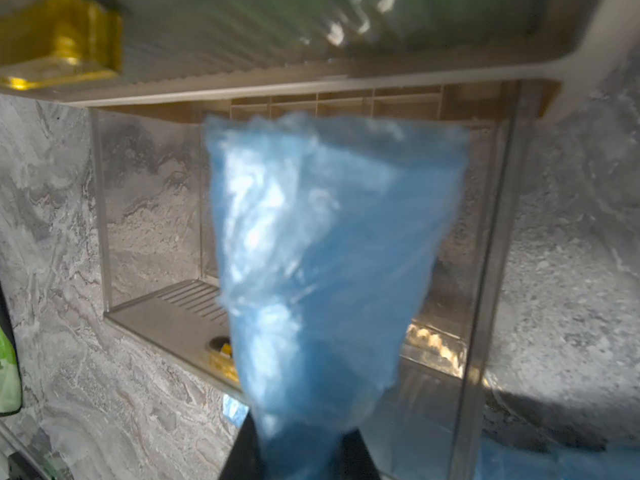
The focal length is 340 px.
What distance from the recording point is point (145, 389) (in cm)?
28.8

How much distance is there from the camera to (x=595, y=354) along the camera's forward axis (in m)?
0.14

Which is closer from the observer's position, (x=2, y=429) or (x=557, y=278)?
(x=557, y=278)

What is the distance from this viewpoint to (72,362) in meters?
0.35

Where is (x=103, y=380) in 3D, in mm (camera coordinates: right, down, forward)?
(-210, 126, 321)

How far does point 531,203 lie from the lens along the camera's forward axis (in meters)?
0.14

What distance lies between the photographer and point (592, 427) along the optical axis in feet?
0.48

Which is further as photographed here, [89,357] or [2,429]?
[2,429]

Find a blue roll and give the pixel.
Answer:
(330, 257)

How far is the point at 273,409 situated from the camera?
0.07 meters

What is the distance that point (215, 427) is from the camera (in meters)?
0.25

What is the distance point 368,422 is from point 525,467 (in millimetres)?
57

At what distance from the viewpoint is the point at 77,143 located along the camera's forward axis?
0.29m

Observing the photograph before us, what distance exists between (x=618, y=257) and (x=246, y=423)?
0.473 ft

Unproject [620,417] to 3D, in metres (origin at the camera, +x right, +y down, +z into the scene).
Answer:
(0.116, 0.064, 0.141)

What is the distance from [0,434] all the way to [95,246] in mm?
416

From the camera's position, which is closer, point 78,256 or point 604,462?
point 604,462
